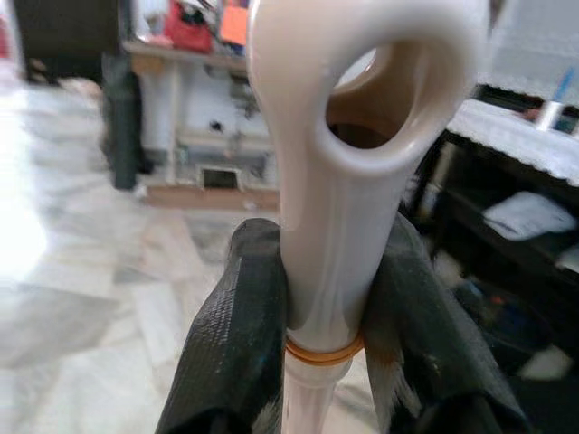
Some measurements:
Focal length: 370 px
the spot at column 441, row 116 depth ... 6.3 centimetres.
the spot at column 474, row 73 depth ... 6.7 centimetres.
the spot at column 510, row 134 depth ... 131.6 centimetres.
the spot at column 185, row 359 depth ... 6.1 centimetres.
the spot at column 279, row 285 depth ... 6.9 centimetres.
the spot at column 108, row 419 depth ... 88.3 centimetres.
